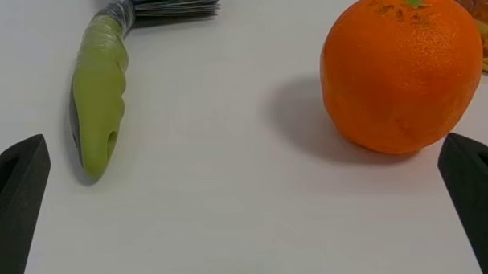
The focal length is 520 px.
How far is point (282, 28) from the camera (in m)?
0.365
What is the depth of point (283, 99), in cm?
30.4
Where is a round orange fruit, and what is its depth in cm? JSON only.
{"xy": [402, 49], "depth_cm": 21.6}
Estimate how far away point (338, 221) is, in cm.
23.5
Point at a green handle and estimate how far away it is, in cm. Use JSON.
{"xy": [102, 61], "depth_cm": 28.8}
